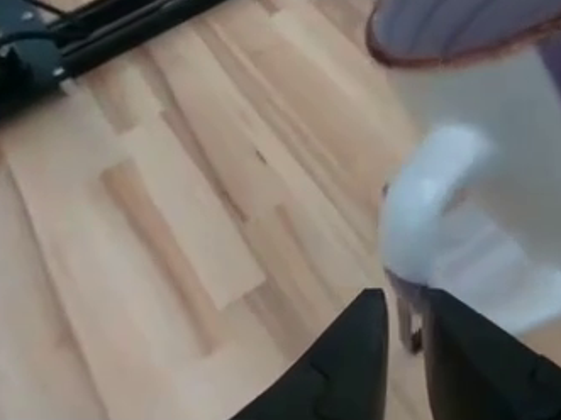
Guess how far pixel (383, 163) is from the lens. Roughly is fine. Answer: 44 cm
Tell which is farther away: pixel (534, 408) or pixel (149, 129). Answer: Pixel (149, 129)
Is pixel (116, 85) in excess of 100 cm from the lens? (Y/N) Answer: N
